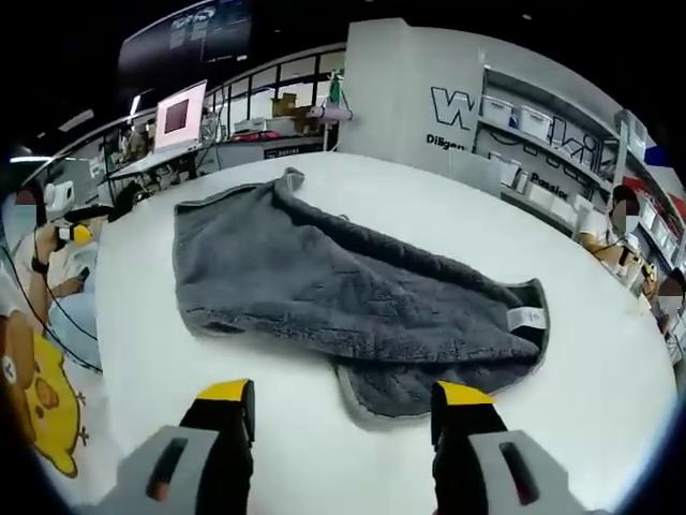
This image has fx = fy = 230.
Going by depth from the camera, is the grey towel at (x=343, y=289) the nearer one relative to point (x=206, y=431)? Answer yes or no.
No.

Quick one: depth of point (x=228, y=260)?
23.8 cm.

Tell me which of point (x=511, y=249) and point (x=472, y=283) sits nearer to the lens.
Point (x=472, y=283).

